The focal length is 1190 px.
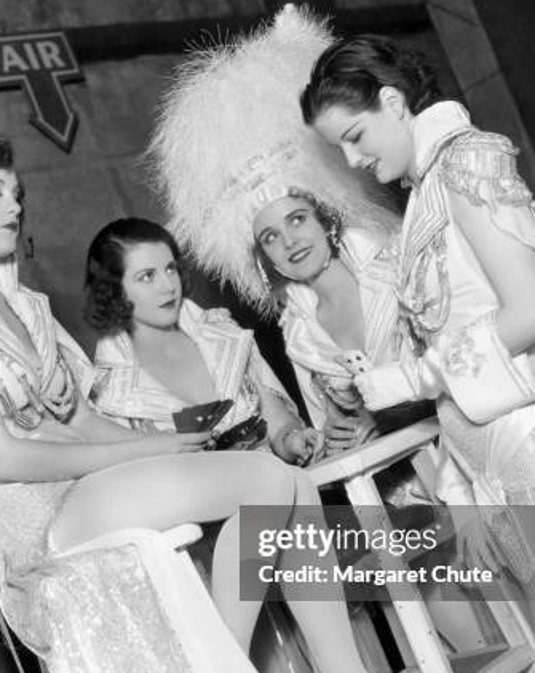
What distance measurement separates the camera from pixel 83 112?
3.85 meters

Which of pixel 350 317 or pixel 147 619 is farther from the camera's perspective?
pixel 350 317

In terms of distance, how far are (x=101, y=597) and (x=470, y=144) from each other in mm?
1161

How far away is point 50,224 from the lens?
3.65 m

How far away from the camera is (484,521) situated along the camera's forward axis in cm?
254

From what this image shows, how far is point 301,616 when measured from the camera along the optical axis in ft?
8.11

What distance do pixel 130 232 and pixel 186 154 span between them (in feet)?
0.83

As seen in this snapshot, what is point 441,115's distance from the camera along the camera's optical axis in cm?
254

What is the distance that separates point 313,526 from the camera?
2544 mm

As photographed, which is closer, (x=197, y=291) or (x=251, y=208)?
(x=251, y=208)

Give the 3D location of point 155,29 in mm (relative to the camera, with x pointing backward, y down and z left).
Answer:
(-4097, -1040, 380)

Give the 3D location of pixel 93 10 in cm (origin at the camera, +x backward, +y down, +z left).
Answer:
(-400, -108, 58)

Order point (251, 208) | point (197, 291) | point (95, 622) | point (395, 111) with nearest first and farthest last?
point (95, 622), point (395, 111), point (251, 208), point (197, 291)

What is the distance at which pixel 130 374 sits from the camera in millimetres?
3148

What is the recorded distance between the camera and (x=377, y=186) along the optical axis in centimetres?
332

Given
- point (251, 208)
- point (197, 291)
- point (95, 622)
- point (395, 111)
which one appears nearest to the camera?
point (95, 622)

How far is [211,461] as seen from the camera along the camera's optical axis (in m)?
2.43

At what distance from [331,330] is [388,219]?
342 millimetres

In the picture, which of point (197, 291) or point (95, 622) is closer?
point (95, 622)

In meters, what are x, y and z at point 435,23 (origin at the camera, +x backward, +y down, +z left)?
(-4.93, -1.27, -0.68)

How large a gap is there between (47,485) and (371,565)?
78 cm

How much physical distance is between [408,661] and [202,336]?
3.38ft

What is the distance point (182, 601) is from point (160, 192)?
1.52 meters
